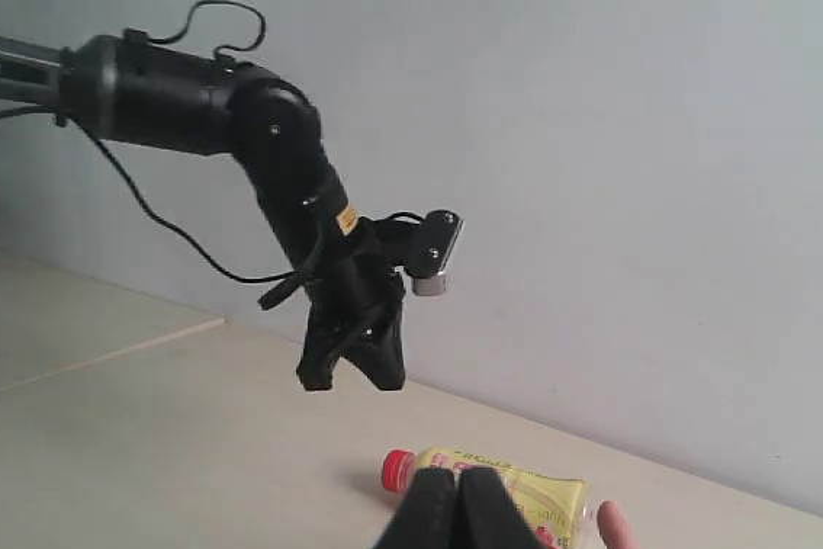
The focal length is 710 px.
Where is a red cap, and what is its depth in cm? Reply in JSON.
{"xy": [398, 458], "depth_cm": 70.4}
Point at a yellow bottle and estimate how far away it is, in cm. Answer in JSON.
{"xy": [552, 504], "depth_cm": 61.9}
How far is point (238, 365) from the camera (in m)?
1.022
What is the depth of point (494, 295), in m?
0.890
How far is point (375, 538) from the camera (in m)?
0.664
